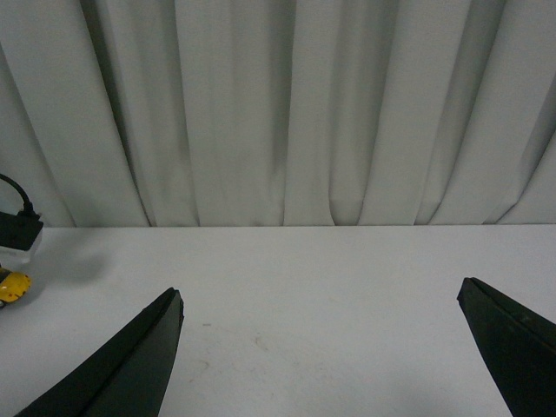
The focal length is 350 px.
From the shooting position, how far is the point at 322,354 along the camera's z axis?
38.3 cm

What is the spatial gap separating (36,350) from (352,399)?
0.354 m

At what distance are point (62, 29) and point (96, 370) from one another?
0.475 m

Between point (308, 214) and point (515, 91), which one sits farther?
point (308, 214)

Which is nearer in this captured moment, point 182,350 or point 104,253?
point 182,350

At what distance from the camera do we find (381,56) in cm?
44.4

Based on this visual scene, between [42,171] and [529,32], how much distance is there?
68.9 cm

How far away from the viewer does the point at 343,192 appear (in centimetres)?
55.3

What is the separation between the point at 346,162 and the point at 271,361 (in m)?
0.300

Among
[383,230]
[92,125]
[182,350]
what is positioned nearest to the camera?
[182,350]

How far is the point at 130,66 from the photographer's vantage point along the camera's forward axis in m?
0.429

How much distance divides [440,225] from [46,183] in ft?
2.157

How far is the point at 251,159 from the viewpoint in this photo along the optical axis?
0.511 meters

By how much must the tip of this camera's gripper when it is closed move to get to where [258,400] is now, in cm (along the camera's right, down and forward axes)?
(-2.7, 16.2, 23.8)

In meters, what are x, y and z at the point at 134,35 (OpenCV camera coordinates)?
(-0.174, -0.214, 0.413)

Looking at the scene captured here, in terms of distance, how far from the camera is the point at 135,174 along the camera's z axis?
543mm

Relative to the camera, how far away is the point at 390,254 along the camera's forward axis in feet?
1.746

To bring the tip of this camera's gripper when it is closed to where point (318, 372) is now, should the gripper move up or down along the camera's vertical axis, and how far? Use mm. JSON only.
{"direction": "down", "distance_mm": 146}

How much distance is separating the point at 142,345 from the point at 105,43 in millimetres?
472

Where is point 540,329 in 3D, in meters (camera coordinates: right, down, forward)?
(0.056, 0.025, 0.073)

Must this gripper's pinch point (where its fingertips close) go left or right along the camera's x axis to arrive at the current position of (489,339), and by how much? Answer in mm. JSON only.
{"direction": "right", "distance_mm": 45}

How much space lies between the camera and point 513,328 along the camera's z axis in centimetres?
7.6

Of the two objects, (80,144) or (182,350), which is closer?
(182,350)

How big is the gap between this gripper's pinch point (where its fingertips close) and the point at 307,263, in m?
0.422

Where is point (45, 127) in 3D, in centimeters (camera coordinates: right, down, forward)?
(-32.4, -11.9, 47.7)

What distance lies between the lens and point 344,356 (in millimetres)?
380

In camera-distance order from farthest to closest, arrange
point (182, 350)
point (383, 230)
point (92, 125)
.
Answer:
point (383, 230)
point (92, 125)
point (182, 350)
